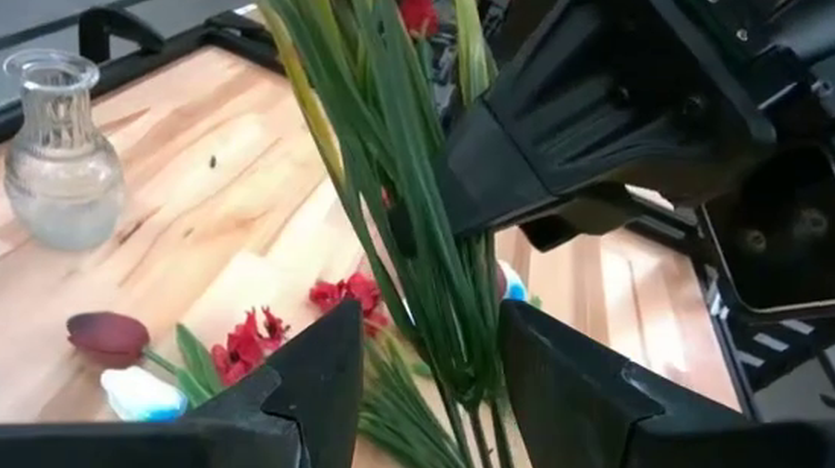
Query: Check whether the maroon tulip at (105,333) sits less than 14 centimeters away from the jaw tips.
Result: no
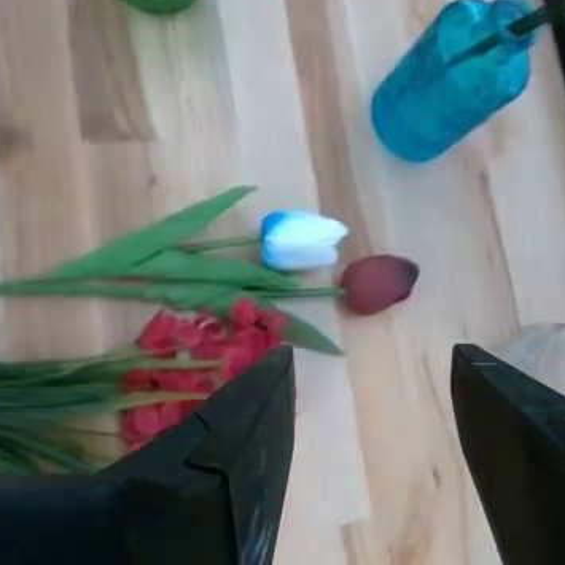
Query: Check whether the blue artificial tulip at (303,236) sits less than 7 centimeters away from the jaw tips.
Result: no
